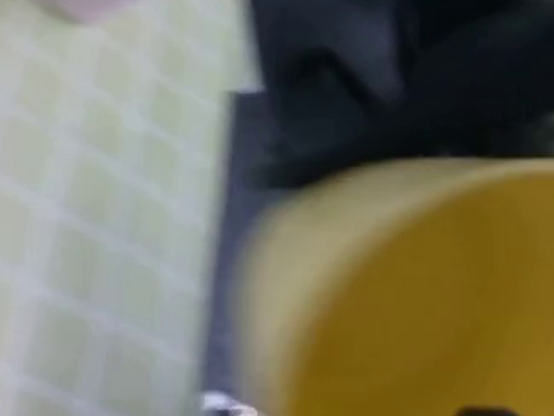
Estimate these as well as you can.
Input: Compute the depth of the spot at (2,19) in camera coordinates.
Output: It's roughly 529 millimetres from the lens.
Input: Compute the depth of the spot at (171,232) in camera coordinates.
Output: It's roughly 524 millimetres from the lens.
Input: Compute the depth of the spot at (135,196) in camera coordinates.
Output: It's roughly 522 millimetres from the lens.
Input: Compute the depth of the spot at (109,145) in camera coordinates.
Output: It's roughly 533 millimetres from the lens.
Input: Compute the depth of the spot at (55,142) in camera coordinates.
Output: It's roughly 505 millimetres from the lens.
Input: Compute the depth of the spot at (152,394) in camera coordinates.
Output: It's roughly 451 millimetres from the lens.
